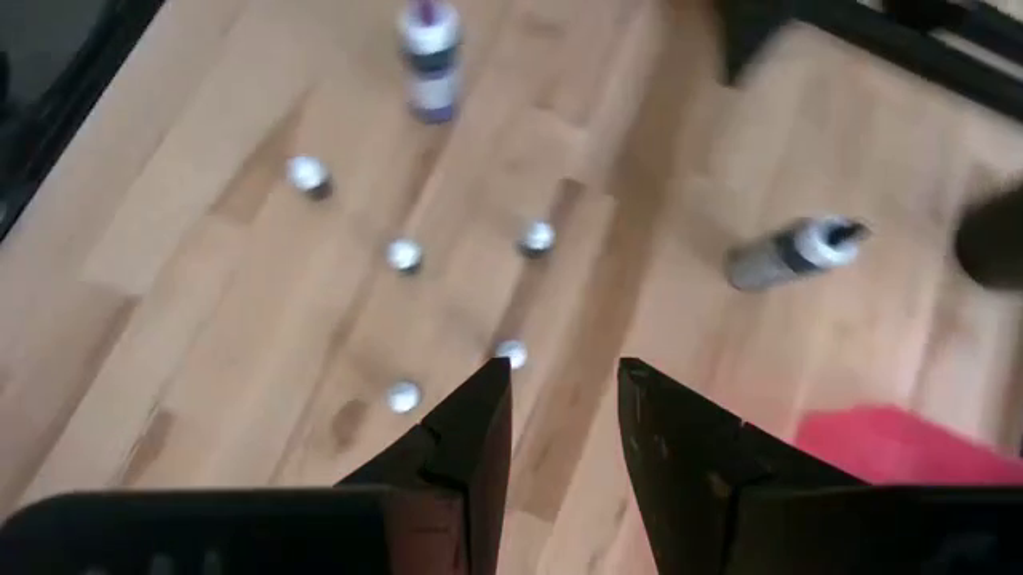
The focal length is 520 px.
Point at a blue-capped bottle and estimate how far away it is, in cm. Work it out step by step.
Pixel: (421, 50)
Endpoints: (406, 61), (457, 61)
Size in the image = 457 - 406 = 51 px
Physical size ≈ 3.1 cm
Distance = focal length * physical size / size in the image = 520 * 3.1 / 51 = 31.6 cm
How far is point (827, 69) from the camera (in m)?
0.429
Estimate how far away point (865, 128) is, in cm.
42.3
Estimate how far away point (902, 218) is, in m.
0.413
